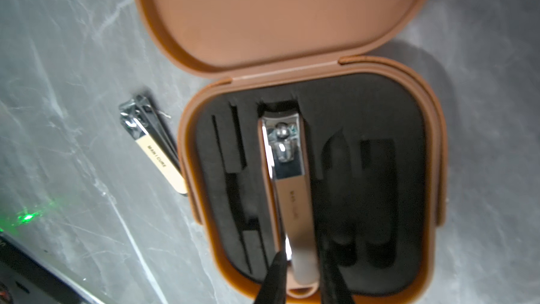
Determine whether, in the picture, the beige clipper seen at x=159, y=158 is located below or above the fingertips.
Above.
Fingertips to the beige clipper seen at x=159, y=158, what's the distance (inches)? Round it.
4in.
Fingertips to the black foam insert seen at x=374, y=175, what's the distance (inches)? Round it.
2in.
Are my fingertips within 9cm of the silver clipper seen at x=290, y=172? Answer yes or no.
yes
